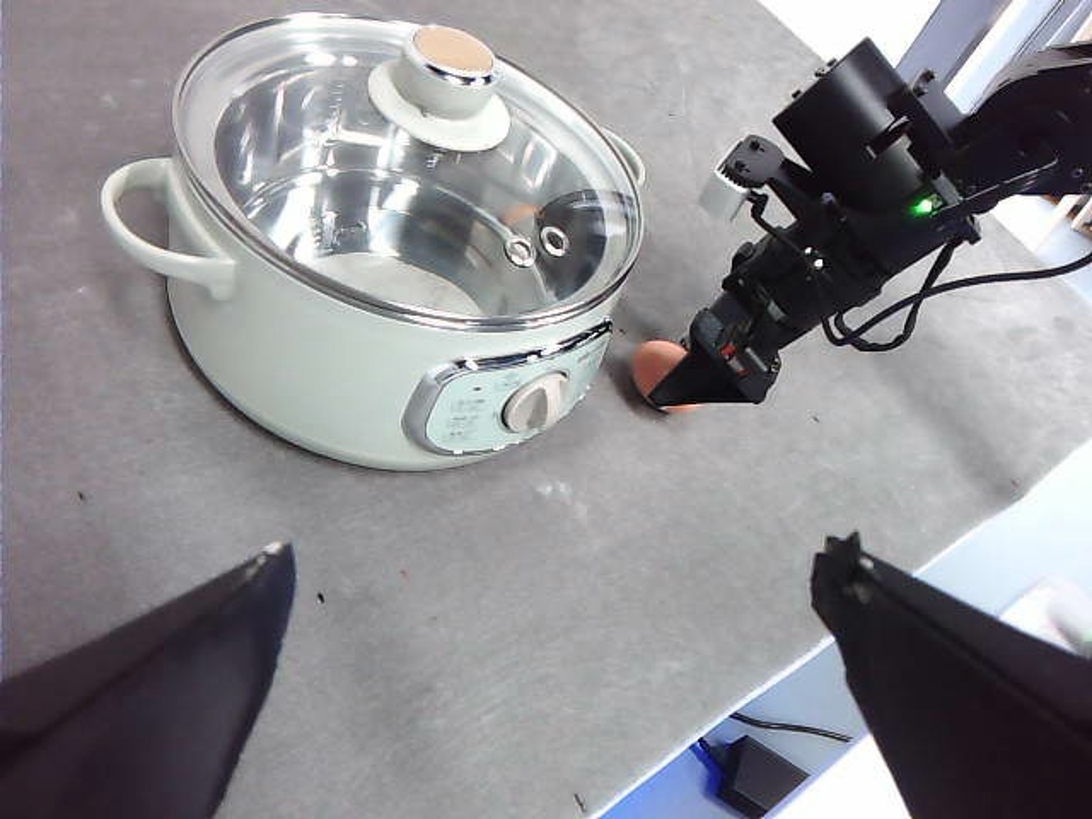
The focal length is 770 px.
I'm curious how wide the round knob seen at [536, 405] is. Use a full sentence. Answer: In reality, the round knob seen at [536, 405] is 0.034m wide.
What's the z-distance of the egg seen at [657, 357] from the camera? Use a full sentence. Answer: The camera sees the egg seen at [657, 357] at a depth of 0.526m.
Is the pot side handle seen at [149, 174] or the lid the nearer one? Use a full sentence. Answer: Of the pot side handle seen at [149, 174] and the lid, the camera is closer to the pot side handle.
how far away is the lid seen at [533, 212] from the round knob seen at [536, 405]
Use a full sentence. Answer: A string stretched from the round knob seen at [536, 405] to the lid seen at [533, 212] would measure 0.157m.
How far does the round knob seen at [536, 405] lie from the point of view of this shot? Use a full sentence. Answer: The camera is separated from the round knob seen at [536, 405] by 0.389m.
